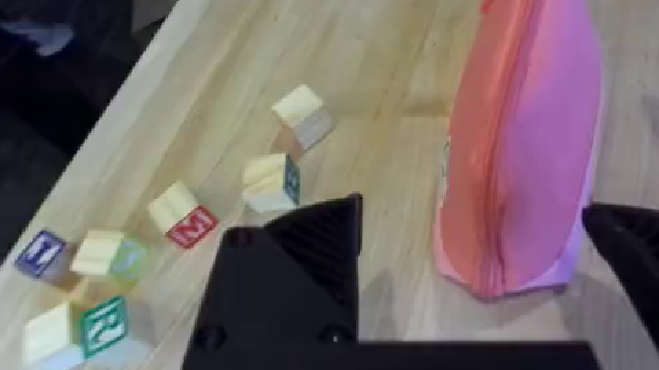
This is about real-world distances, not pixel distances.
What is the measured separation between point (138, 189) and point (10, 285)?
0.11 meters

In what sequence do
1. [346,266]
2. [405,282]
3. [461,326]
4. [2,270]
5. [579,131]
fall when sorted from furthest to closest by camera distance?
[2,270], [405,282], [461,326], [579,131], [346,266]

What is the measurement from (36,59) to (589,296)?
132.9 centimetres

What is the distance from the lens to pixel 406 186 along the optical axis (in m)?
0.34

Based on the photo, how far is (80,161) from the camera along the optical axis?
0.44 m

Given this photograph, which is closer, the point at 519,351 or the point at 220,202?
the point at 519,351

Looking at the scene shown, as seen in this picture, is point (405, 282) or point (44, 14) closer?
point (405, 282)

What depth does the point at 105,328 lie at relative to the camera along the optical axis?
12.45 inches

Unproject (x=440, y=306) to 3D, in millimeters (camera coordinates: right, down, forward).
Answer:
(66, 71, 295)

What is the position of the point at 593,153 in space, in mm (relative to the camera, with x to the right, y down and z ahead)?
(169, -20, 310)

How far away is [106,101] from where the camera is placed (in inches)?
69.45

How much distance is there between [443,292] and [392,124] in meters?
0.13

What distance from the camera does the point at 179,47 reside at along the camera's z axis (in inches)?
18.94

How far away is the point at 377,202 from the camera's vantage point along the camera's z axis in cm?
34.0

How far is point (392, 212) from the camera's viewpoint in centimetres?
33.3

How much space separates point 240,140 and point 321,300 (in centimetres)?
30.1

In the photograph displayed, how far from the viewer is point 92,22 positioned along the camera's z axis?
2.05m

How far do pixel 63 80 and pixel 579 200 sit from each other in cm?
136.0

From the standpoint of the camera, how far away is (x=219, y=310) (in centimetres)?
11.5

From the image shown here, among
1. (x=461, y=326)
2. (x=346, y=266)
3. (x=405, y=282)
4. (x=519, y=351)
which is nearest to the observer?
(x=519, y=351)

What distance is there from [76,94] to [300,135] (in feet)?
3.87

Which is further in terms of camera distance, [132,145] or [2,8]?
[2,8]

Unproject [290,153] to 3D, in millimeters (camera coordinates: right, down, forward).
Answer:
(-29, -24, 380)
